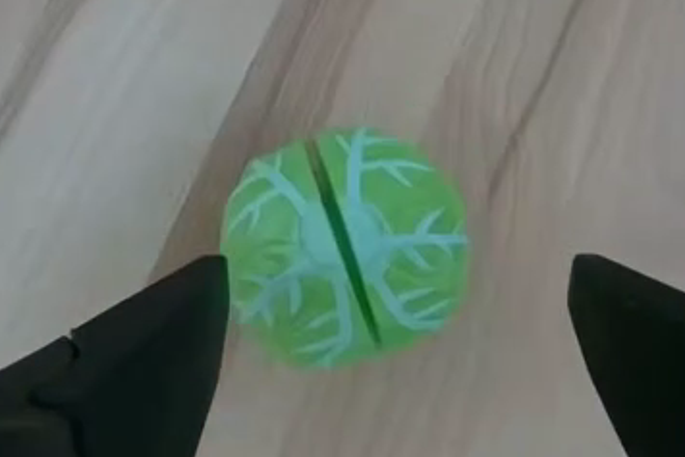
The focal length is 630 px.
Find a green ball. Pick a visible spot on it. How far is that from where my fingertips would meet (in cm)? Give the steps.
Where the fingertips would meet: at (406, 288), depth ≈ 11.0 cm
Green ball: at (344, 274), depth ≈ 11.5 cm
Ahead = object depth - fingertip depth = 11.5 - 11.0 = 0.5 cm
Right of the fingertips ≈ -1.1 cm
Down from the fingertips ≈ -0.2 cm
Distance = √(ahead² + right² + down²) = √(0.5² + (-1.1)² + (-0.2)²) = 1.2 cm
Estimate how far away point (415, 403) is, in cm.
16.1
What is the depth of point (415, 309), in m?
0.120
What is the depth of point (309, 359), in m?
0.122
